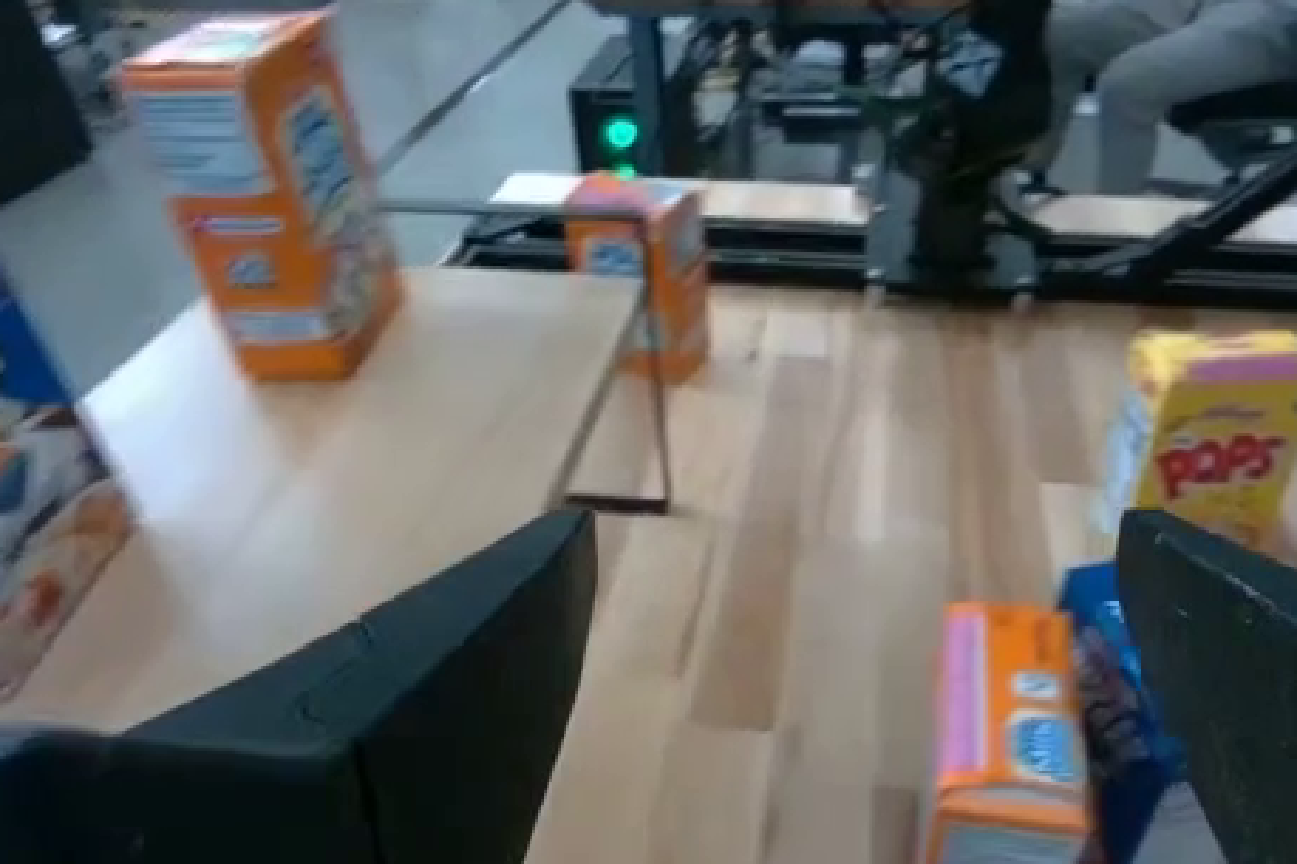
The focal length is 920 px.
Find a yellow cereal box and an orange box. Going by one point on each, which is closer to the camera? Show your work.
Yellow cereal box: pixel (1216, 417), depth ≈ 41.2 cm
Orange box: pixel (233, 89), depth ≈ 28.8 cm
Compare the depths: 28.8 < 41.2
Answer: orange box
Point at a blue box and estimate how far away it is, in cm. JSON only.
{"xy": [1, 514], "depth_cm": 24.0}
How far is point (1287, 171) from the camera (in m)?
0.62
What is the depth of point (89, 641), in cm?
25.8
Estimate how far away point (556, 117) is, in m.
3.32
